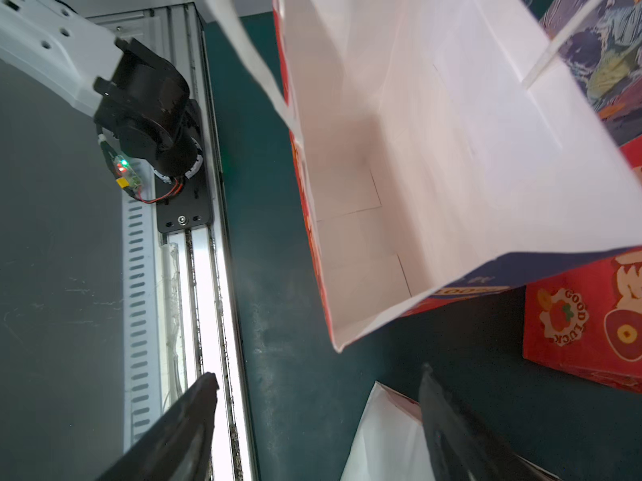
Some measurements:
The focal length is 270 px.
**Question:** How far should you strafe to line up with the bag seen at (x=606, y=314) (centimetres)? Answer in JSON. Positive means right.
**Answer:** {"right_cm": 27.0}

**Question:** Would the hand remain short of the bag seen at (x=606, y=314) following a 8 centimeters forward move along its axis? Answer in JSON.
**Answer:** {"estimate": true}

